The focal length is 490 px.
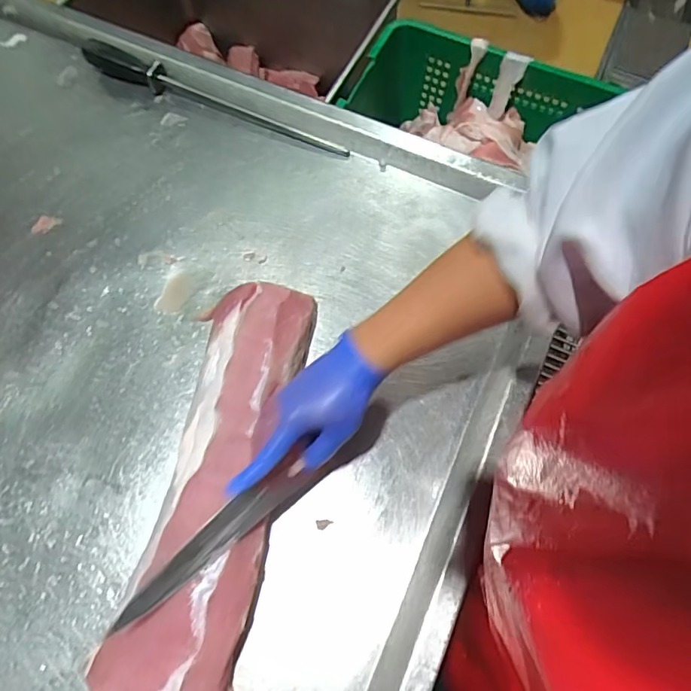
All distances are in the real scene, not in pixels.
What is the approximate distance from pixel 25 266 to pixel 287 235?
0.33 m

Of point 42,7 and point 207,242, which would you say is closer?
point 207,242

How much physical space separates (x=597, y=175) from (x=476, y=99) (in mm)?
775

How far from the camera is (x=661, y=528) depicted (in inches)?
8.07

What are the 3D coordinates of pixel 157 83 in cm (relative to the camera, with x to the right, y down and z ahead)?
(-27.0, -37.7, 69.8)

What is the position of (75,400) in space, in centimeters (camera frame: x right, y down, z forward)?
(-30.9, 6.3, 55.7)

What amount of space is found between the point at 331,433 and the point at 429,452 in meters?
0.14

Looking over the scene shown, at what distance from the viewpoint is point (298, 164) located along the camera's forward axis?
66.9 cm

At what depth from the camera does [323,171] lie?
0.67 m

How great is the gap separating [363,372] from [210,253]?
308 mm

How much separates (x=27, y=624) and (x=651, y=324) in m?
0.59

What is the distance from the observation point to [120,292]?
605 millimetres

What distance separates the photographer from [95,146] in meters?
0.67

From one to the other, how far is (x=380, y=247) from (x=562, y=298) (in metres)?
0.30

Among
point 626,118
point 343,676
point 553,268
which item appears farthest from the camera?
point 343,676

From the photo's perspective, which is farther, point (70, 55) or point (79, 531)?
point (70, 55)

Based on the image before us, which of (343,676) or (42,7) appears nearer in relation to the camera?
(343,676)

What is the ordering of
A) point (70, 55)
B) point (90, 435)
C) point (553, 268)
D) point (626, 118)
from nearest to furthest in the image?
point (626, 118) → point (553, 268) → point (90, 435) → point (70, 55)

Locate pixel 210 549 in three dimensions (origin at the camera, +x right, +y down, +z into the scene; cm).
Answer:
(-12.4, 18.7, 44.5)

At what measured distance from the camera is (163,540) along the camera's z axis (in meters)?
0.45

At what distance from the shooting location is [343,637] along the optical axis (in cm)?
47.9

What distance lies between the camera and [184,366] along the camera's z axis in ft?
1.87

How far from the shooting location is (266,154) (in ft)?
2.22
